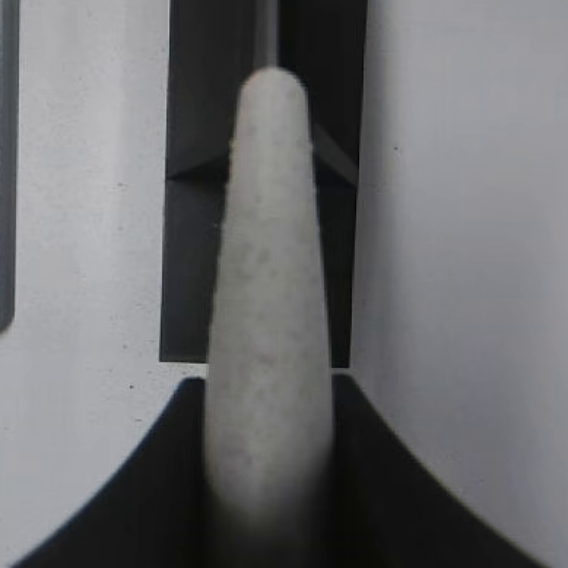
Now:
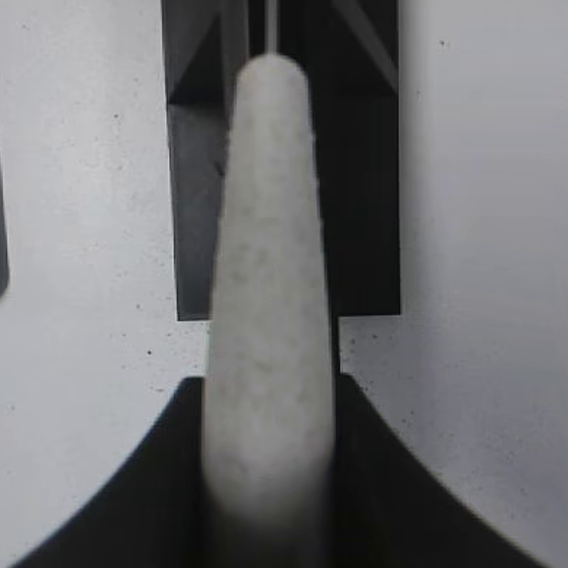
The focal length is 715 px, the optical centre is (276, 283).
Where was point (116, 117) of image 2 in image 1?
[120, 185]
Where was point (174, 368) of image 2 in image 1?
[152, 402]
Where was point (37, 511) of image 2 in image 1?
[19, 522]
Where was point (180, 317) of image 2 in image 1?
[161, 357]
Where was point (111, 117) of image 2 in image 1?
[116, 185]
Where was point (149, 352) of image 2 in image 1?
[131, 387]
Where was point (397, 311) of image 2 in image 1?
[346, 365]
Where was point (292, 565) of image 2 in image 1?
moved
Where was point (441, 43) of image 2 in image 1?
[395, 147]
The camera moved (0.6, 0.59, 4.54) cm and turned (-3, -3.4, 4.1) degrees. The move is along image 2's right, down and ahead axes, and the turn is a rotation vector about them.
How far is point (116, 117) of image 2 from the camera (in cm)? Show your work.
In image 1: (120, 185)
Lens distortion: small
With the camera's turn undone = (120, 185) rotated by (3, 3.4, -4.1) degrees = (155, 158)
Shift in y = 158 − 117 = 41 px
Pixels from centre = 158 − 283 = -125 px
Depth = (focal length × move down − pixels from centre × move ahead) ÷ shift = (715 × 0.59 − (-125) × 4.54) ÷ 41 = (421.85 − (-567.5)) ÷ 41 = 989.35 ÷ 41 = 24.1 cm
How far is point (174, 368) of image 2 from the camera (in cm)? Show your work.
In image 1: (152, 402)
Lens distortion: small
With the camera's turn undone = (152, 402) rotated by (3, 3.4, -4.1) degrees = (203, 370)
Shift in x = 203 − 174 = 29 px
Pixels from centre = 203 − 276 = -73 px
Depth = (focal length × move right − pixels from centre × move ahead) ÷ shift = (715 × 0.6 − (-73) × 4.54) ÷ 29 = (429 − (-331.42)) ÷ 29 = 760.42 ÷ 29 = 26.2 cm
